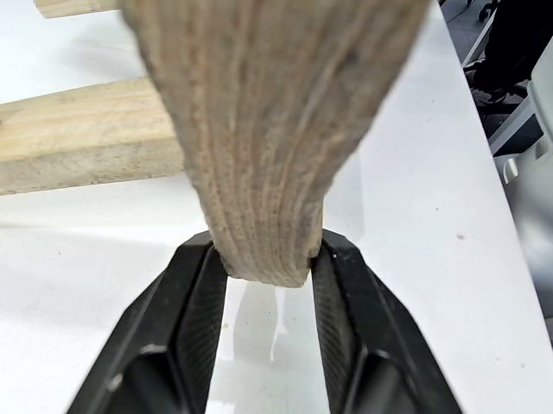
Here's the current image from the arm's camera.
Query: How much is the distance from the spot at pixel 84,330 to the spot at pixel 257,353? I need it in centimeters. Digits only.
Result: 8.3
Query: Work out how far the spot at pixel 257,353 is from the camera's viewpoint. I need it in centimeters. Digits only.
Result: 12.0
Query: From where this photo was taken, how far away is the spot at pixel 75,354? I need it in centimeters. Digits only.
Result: 11.8
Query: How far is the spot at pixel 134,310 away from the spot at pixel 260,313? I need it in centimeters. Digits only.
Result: 7.7
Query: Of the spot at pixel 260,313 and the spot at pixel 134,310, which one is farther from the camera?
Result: spot at pixel 260,313
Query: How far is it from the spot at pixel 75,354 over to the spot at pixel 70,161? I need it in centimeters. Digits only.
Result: 9.0
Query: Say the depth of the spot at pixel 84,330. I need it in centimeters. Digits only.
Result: 12.3
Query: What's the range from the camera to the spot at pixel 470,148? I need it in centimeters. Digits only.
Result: 19.4
